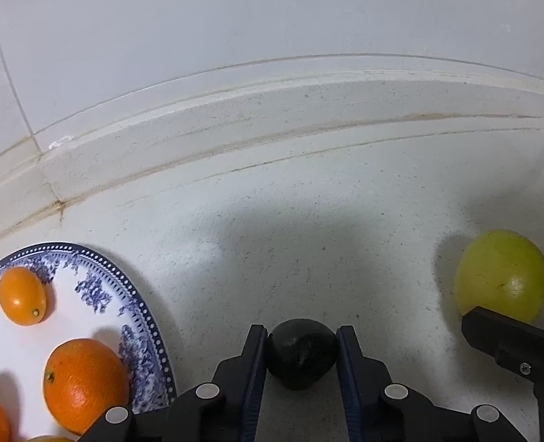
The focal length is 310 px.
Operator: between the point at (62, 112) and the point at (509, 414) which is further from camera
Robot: point at (62, 112)
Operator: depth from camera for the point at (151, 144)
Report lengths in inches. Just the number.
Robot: 8.4
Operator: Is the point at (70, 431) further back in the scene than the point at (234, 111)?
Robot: No.
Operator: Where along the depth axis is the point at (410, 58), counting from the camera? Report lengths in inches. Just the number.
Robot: 9.3
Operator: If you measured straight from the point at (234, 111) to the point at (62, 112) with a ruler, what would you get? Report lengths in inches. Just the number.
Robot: 5.2
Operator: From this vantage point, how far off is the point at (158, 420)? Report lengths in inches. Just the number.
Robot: 2.6
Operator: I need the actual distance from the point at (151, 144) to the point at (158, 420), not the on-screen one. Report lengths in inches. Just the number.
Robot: 7.6
